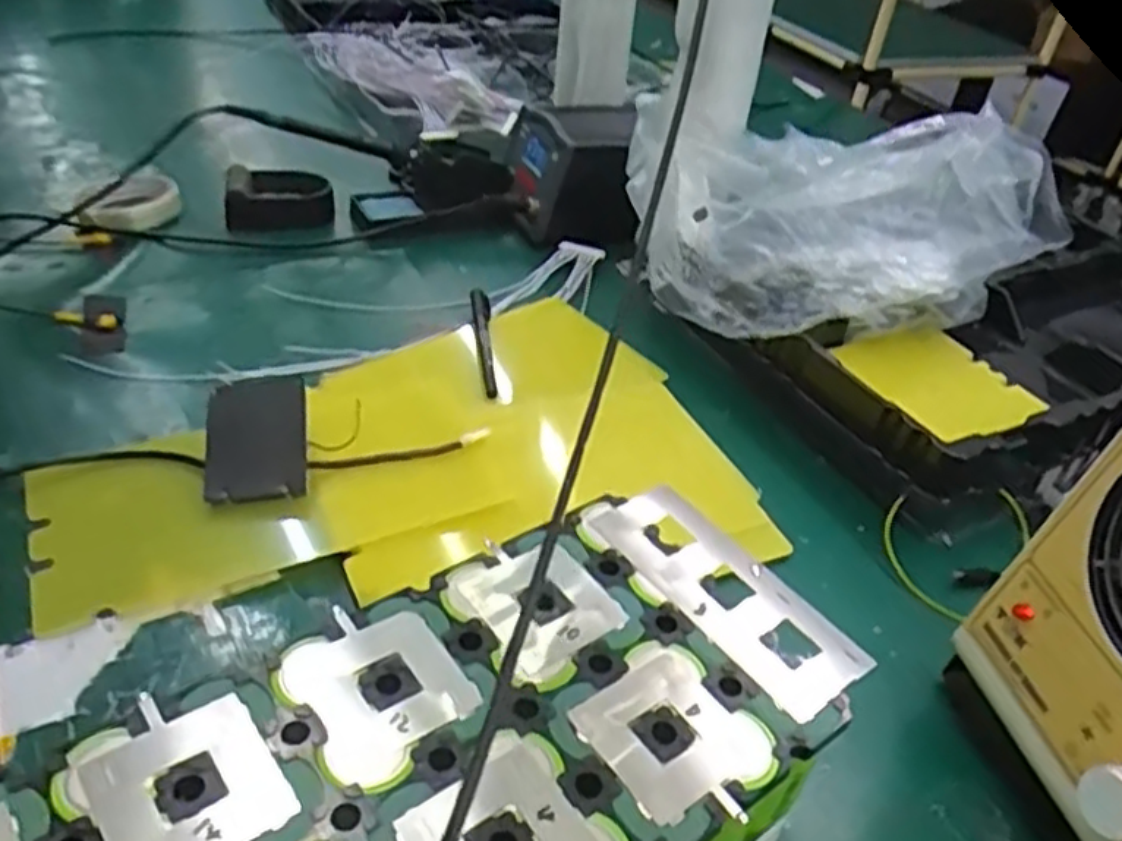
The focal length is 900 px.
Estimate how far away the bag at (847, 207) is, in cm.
73.7
